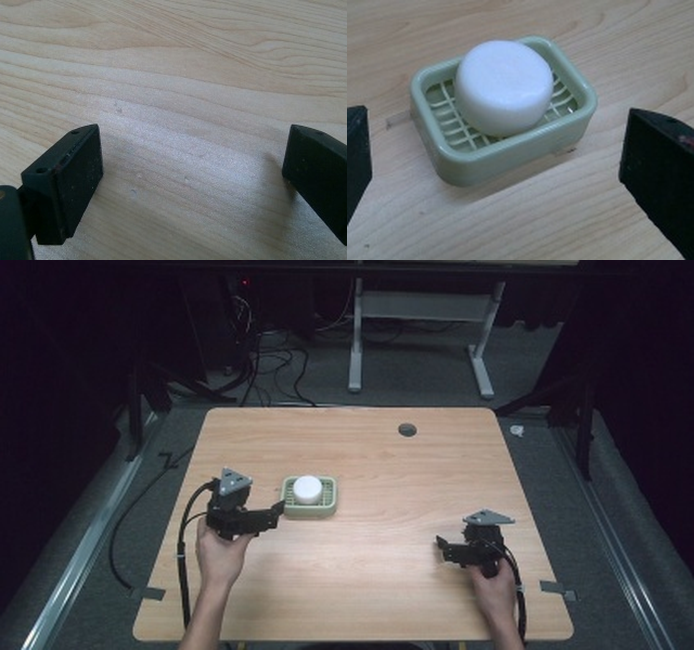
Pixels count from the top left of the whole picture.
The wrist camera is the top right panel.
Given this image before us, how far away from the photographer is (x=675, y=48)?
34.5 centimetres

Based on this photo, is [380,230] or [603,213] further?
[603,213]

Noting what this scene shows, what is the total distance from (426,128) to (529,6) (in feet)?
0.622

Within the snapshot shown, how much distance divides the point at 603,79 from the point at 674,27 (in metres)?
0.113

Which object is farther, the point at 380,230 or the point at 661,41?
the point at 661,41

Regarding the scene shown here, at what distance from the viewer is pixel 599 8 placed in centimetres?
36.0

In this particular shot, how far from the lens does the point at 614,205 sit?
0.815ft

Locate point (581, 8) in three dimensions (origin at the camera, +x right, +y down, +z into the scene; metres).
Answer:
(0.060, -0.124, 0.355)

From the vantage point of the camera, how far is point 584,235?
23.4cm

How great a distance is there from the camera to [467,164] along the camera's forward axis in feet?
0.694

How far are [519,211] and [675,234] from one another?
0.154 meters

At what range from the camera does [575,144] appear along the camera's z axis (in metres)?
0.268

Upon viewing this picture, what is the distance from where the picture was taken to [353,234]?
8.01 inches

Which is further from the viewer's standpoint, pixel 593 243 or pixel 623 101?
pixel 623 101

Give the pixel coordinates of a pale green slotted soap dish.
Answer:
[497, 153]

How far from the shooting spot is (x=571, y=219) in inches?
9.35

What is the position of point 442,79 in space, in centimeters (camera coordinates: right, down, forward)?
(-5.8, -3.8, 24.8)

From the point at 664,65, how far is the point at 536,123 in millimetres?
157

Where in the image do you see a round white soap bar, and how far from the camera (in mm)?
(505,85), 220 mm
